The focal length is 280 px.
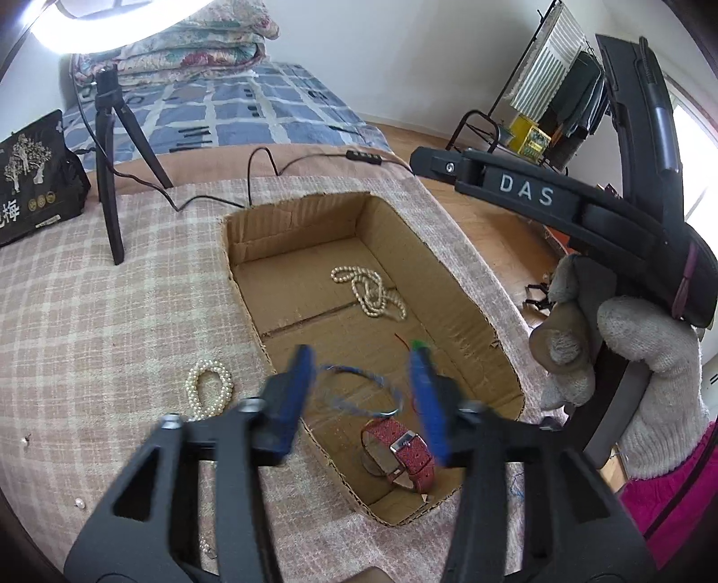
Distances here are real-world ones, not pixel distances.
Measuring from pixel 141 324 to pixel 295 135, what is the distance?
1.506 ft

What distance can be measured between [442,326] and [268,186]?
0.279m

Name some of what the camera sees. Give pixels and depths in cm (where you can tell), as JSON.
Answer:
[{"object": "pearl bracelet", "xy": [208, 390]}, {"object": "thin blue bangle", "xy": [354, 388]}, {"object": "open cardboard box", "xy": [431, 298], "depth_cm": 26.7}, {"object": "long pearl necklace", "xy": [369, 292]}, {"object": "red-strap watch", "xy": [401, 448], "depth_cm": 14.2}]

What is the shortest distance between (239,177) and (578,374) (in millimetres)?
407

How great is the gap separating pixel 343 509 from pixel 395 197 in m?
0.409

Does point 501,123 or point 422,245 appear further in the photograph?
point 501,123

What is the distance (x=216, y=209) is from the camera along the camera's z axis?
0.949 feet

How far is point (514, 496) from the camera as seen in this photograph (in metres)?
0.185

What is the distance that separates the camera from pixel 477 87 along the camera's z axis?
152.7 cm

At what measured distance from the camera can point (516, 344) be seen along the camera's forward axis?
30.5 centimetres

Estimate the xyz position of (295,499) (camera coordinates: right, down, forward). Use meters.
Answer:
(-0.046, 0.155, 0.149)

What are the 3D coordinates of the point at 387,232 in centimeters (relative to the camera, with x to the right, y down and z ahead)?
(2.9, -5.4, 29.1)

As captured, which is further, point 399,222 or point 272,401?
point 399,222

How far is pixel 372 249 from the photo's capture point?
312 mm

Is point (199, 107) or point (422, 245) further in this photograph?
point (199, 107)

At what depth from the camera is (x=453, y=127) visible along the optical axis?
1.816 m

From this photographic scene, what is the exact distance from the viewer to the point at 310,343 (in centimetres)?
22.9

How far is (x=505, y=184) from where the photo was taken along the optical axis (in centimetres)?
8.5
